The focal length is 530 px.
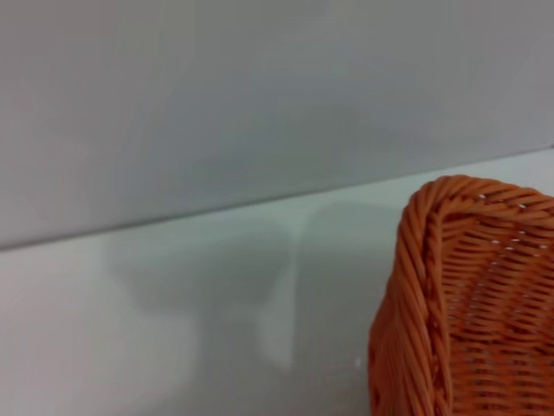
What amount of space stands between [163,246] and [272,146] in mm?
93

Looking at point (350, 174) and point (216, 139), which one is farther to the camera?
point (350, 174)

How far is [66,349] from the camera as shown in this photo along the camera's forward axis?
0.29 m

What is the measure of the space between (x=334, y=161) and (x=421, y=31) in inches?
3.97

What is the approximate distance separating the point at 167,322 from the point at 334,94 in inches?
6.19

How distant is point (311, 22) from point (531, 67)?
0.487ft

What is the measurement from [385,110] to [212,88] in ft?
0.34

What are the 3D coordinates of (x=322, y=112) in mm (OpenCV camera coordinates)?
(27, -52, 282)

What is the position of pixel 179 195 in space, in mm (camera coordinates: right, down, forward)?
(-55, -9, 316)

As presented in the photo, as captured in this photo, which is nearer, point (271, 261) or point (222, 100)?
point (222, 100)

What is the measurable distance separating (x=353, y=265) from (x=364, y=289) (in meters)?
0.02

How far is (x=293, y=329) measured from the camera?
0.31 metres

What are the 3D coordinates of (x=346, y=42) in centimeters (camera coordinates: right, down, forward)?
(3.4, -7.6, 24.2)

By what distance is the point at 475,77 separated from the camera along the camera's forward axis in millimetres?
294

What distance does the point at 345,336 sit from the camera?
0.31 meters

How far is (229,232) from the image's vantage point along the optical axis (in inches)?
13.12

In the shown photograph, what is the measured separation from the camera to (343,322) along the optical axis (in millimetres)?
312

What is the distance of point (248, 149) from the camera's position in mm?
293

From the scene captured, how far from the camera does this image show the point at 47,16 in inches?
7.60

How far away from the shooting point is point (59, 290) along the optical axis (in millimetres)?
306

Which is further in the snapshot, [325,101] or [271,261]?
[271,261]
